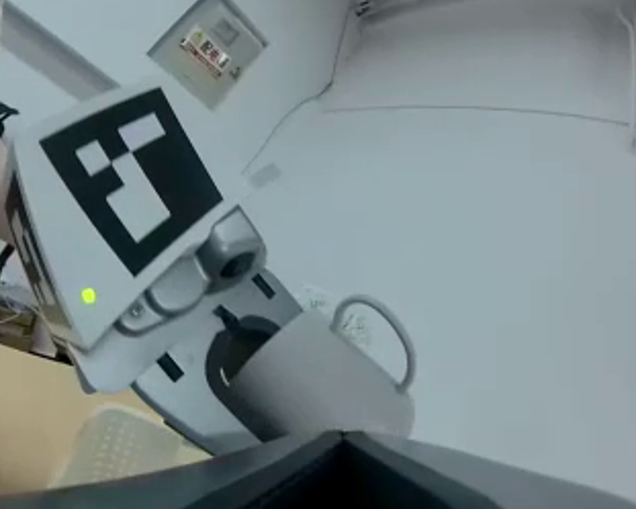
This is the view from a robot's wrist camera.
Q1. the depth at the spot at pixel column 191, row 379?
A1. Around 5.1 inches.

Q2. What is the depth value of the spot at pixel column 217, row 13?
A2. Around 54.1 inches.

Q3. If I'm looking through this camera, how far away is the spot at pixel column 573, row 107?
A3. Around 34.2 inches.

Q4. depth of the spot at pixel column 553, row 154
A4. Around 33.8 inches.

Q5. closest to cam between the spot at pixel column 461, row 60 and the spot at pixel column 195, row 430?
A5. The spot at pixel column 195, row 430.

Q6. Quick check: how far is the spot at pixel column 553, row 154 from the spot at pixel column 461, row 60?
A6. Around 29.6 inches.

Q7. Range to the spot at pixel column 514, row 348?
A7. Around 27.8 inches.

